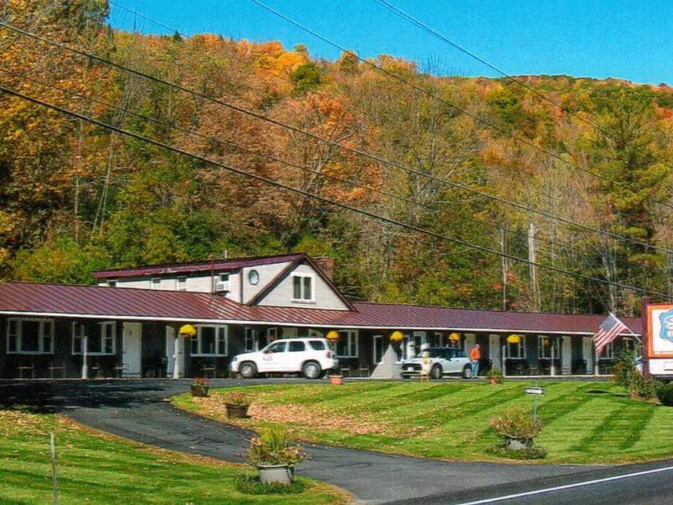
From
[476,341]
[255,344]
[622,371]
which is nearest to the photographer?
[622,371]

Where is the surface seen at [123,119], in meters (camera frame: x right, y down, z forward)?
(-14.85, -9.26, 77.94)

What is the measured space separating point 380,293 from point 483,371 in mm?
16667

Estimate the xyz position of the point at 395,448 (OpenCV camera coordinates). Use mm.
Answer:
(1518, 5065, 29038)

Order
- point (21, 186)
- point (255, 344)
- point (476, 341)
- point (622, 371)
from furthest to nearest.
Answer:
point (476, 341) > point (255, 344) > point (622, 371) > point (21, 186)

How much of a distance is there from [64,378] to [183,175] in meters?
33.9

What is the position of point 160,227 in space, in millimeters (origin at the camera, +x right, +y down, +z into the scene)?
(-11246, -1572, 71486)

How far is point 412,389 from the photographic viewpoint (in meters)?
42.8

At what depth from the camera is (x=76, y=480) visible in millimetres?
21017

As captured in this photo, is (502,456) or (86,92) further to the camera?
(86,92)

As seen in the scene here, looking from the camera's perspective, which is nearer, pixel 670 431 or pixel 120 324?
pixel 670 431

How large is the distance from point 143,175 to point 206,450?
53.3 meters

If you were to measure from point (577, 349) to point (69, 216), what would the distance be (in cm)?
3486

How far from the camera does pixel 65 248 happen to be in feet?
215

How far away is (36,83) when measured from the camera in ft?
97.9

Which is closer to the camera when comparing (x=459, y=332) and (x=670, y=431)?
(x=670, y=431)

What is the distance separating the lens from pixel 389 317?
60.3 m

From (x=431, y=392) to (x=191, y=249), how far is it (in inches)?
1374

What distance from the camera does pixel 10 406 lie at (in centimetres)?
3248

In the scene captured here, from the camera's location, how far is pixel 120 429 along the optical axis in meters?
29.8

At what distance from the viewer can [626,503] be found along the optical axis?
17716 mm

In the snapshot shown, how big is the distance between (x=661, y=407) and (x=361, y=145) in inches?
1686

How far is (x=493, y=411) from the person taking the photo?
36.6 metres
